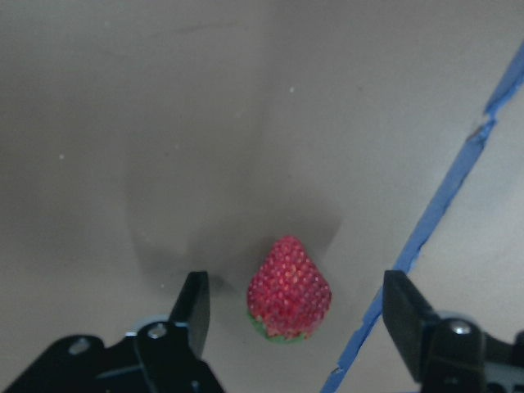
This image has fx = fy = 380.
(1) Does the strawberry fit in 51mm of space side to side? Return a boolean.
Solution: True
